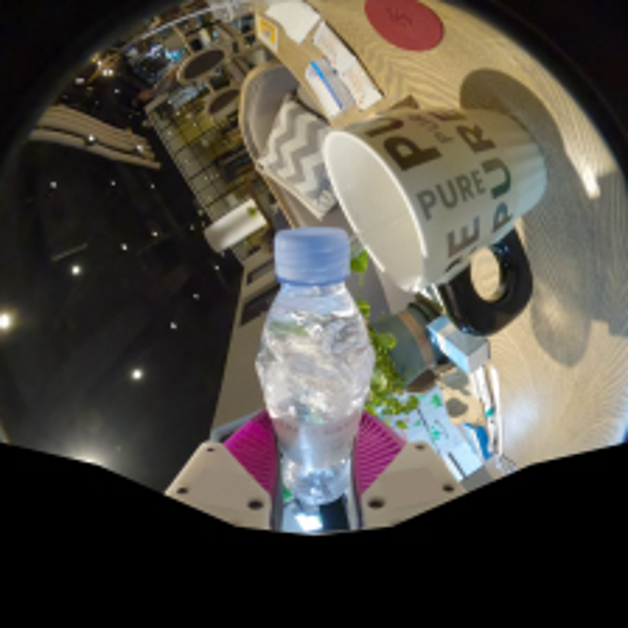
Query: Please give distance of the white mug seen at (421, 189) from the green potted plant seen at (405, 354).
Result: ~368 millimetres
